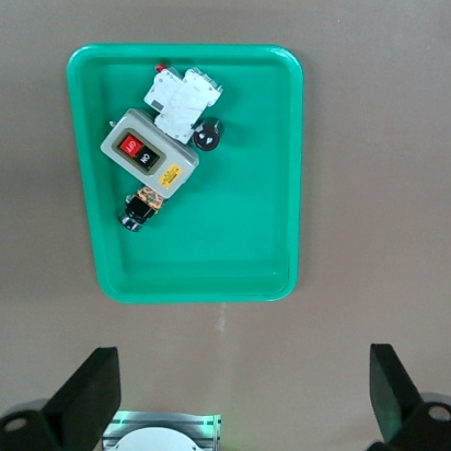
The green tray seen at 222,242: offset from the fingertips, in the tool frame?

left 6.0cm, down 4.2cm, forward 41.3cm

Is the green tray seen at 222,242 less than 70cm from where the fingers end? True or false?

true

